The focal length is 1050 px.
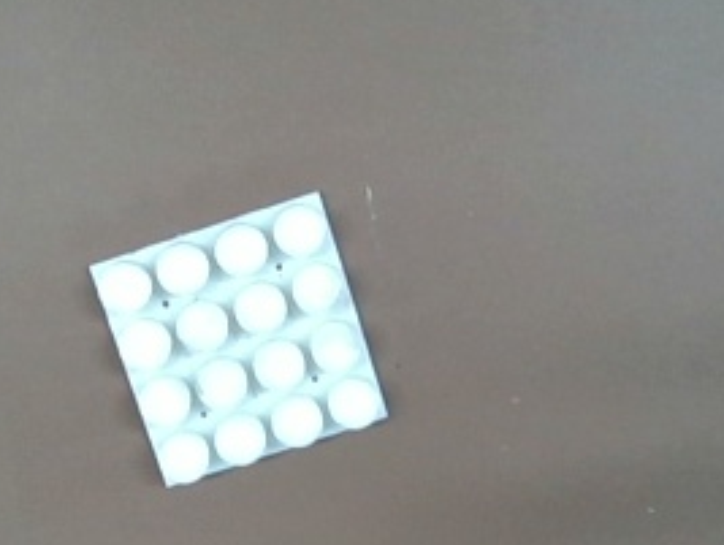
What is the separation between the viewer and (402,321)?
22.53 inches

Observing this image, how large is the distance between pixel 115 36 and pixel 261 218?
0.12 meters

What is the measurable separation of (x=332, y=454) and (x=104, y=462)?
125mm

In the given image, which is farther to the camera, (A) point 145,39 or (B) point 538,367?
(B) point 538,367

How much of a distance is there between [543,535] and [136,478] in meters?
0.23

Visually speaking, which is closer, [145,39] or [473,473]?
[145,39]

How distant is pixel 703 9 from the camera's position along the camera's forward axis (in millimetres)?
575

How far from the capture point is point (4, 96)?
0.54 m

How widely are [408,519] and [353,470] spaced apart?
0.04m

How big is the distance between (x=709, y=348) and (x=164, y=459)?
0.994 ft

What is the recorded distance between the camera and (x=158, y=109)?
550 millimetres

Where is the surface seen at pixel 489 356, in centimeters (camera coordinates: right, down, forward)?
(6.8, 4.7, 57.8)

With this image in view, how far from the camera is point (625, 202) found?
579mm

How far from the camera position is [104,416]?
55.9 centimetres

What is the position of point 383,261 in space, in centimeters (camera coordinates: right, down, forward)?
(1.1, -0.5, 56.9)

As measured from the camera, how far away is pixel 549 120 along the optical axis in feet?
1.87

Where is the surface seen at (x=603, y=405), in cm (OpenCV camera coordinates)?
(13.2, 7.4, 58.6)

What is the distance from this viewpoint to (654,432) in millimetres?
590

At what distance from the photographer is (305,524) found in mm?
575

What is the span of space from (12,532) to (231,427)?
0.454 feet
